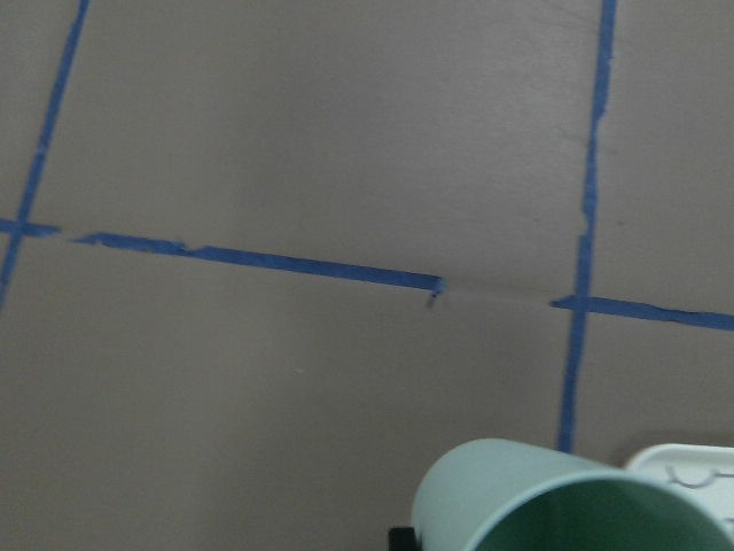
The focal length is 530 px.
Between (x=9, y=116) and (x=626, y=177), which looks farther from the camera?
(x=9, y=116)

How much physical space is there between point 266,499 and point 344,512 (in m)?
0.050

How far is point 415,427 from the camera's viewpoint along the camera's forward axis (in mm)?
337

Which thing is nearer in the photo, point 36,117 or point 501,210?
point 501,210

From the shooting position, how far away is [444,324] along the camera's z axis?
1.142ft

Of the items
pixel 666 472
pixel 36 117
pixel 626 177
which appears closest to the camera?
pixel 666 472

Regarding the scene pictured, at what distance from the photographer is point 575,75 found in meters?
0.375

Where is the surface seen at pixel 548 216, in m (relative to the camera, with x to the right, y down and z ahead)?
(0.121, -0.039, 0.357)

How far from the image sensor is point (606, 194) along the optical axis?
1.172 feet

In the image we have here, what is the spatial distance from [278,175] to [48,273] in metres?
0.176

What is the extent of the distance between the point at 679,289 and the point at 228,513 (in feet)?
1.055

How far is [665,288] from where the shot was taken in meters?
0.343

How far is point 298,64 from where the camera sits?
0.392 metres

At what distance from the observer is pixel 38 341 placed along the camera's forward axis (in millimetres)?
364

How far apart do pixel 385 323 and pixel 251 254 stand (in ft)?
0.342

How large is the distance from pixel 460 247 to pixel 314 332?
113mm

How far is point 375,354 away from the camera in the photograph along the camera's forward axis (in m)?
0.347

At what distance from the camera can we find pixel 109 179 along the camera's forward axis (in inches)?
15.11

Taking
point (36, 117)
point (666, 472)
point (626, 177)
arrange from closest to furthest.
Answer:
point (666, 472) < point (626, 177) < point (36, 117)

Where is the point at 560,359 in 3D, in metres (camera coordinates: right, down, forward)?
(0.123, 0.055, 0.339)

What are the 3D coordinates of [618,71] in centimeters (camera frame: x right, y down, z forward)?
(17.6, -14.2, 37.3)

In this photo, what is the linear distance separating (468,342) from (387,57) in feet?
0.700
